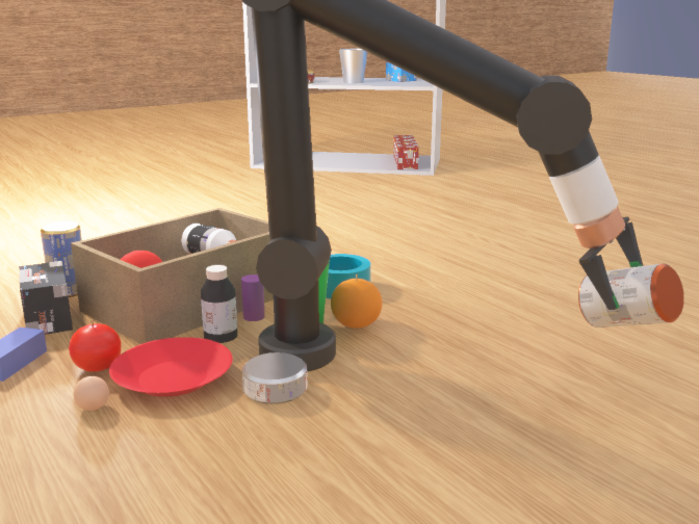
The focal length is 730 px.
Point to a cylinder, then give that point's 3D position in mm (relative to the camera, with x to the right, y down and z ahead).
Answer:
(253, 298), at (-154, 59, 1173)

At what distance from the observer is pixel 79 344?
38.99 inches

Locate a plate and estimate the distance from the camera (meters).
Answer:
(171, 366), 1.029 meters

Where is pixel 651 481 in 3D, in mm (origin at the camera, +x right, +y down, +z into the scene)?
(323, 236, 786)

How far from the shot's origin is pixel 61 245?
4.097 feet

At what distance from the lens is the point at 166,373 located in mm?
1009

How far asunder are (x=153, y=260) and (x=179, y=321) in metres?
0.111

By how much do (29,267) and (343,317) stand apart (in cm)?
52.4

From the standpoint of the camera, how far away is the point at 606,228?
90.2 centimetres

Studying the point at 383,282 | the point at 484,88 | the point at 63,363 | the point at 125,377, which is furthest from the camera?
the point at 383,282

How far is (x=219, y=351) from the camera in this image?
1037mm

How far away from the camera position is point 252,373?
0.943 meters

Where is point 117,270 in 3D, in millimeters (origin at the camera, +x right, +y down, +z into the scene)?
(-350, 13, 1101)

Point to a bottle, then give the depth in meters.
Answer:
[218,306], 1.089 meters

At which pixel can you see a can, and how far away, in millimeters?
[275,377], 933 millimeters

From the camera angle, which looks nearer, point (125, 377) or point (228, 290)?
point (125, 377)

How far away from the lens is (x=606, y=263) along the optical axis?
1.450 meters

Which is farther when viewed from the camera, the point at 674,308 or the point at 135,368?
the point at 135,368

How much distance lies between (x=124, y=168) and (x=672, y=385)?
1795 millimetres

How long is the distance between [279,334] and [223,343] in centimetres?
12.1

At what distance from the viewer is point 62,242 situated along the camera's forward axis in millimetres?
1248
